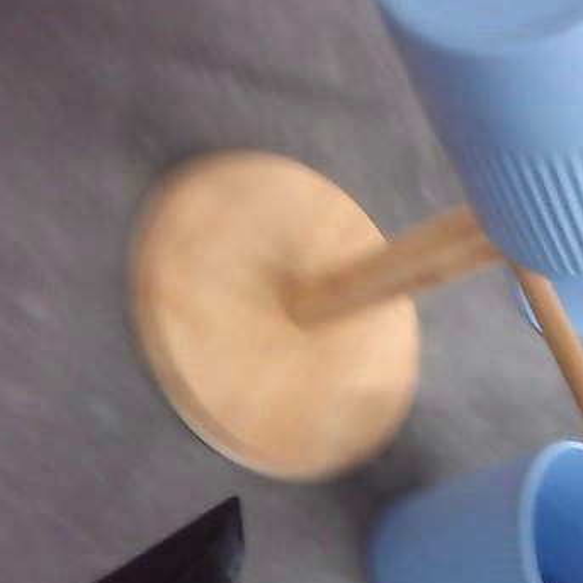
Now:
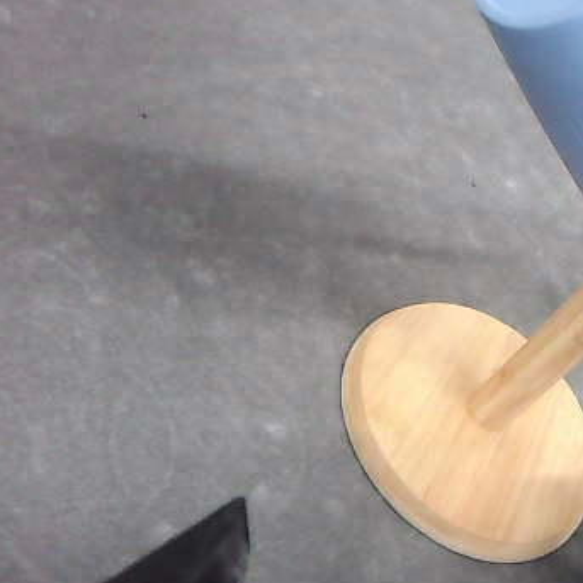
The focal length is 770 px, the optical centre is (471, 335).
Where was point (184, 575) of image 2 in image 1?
on the gripper
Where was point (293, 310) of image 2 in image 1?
[81, 141]
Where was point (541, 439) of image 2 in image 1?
[362, 344]
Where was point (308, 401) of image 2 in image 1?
[85, 271]
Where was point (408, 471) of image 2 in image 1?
[199, 376]
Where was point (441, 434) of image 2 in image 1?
[247, 333]
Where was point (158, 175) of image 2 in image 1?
out of view
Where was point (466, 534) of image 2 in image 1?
[255, 451]
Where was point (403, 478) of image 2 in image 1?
[191, 385]
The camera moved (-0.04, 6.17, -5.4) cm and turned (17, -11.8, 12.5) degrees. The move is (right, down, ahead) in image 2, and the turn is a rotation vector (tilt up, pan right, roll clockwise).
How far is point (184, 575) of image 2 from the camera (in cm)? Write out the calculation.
Match in image 1: it moves with the camera, so can't triangulate
Estimated depth ≈ 9.9 cm
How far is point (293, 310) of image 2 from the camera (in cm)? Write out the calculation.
Match in image 1: (81, 141)
Lens distortion: small
Corrected for the turn = (81, 141) rotated by (-17, 11.8, -12.5) degrees = (262, 442)
Shift in y = 442 − 310 = 132 px
Pixels from centre = 442 − 335 = 107 px
Depth = (focal length × move down − pixels from centre × move ahead) ÷ shift = (770 × 6.17 − 107 × (-5.4)) ÷ 132 = (4750.9 − (-577.8)) ÷ 132 = 5328.7 ÷ 132 = 40.4 cm
